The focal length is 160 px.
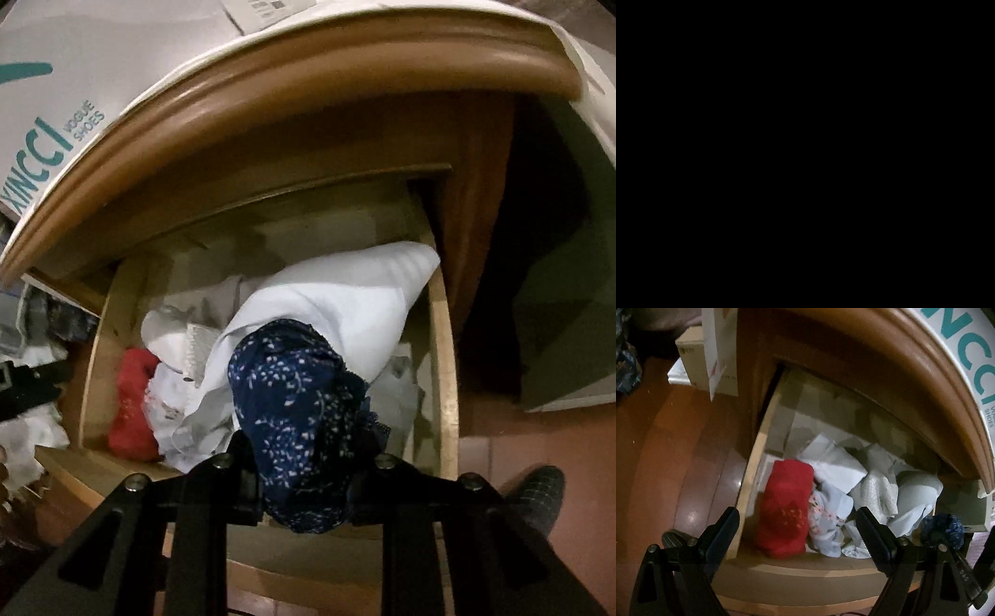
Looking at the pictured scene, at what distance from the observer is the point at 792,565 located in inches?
6.13

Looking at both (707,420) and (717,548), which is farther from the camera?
(707,420)

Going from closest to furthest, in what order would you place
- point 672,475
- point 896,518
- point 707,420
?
point 896,518 → point 672,475 → point 707,420

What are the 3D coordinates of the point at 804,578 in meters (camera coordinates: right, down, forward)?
(0.000, 0.131, 0.145)

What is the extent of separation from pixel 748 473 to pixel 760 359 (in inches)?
4.23

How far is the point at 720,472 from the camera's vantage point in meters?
0.43

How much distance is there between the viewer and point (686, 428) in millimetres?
417

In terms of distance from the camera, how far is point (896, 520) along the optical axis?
19.4 cm

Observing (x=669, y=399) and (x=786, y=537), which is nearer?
(x=786, y=537)

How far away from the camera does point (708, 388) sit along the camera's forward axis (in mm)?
443

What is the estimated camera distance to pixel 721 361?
0.505 ft

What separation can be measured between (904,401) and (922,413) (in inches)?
0.90

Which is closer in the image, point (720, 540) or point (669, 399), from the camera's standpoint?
point (720, 540)

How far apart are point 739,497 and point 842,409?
0.24m

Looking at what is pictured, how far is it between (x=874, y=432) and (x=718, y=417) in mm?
469

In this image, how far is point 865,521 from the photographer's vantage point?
9.2cm

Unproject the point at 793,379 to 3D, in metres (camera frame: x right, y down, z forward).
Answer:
(-0.021, -0.150, 0.262)

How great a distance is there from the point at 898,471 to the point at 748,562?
0.33 meters

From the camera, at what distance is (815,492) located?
0.21 meters

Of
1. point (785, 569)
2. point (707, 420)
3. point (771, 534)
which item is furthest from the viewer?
point (707, 420)

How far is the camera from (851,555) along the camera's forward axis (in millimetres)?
223

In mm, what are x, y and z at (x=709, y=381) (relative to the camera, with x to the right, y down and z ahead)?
(-123, -106, 161)

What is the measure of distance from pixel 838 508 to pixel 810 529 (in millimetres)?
48
